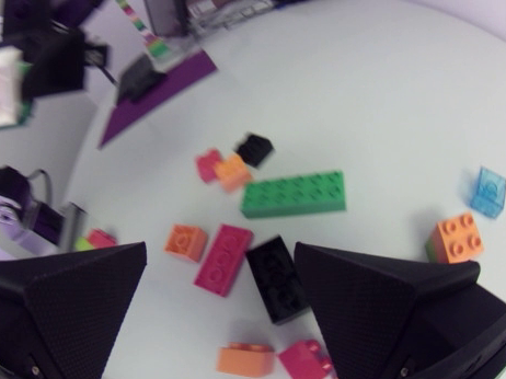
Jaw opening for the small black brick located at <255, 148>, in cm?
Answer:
3.1 cm.
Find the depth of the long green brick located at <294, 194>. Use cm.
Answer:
20.8 cm.
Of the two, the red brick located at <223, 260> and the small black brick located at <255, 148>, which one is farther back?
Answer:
The small black brick.
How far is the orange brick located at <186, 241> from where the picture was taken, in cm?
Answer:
23.4 cm.
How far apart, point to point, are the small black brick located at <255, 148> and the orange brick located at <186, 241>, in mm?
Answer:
123 mm.
